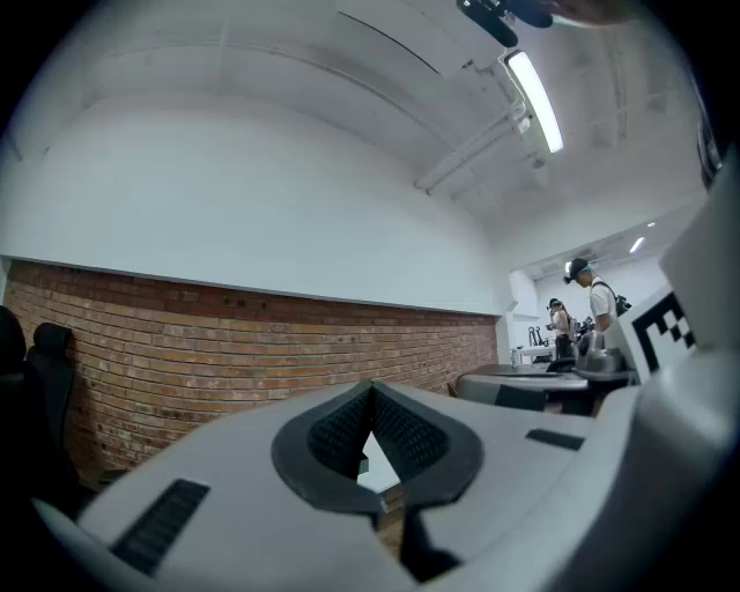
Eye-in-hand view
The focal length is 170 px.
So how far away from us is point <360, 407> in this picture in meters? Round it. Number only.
0.1
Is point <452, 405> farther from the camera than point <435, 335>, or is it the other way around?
point <435, 335>
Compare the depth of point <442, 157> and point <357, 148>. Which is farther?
point <442, 157>
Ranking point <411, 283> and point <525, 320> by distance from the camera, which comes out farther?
point <525, 320>
